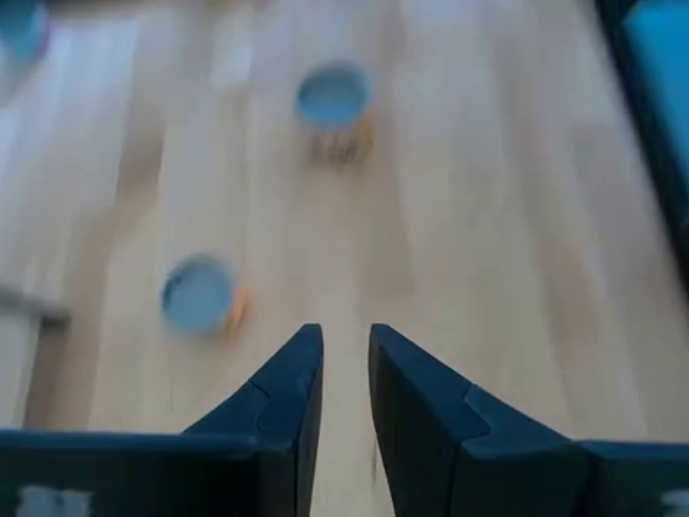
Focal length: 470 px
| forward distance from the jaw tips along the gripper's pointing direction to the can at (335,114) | 32.8 cm |
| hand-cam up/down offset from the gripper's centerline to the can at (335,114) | Up: 3.9 cm |
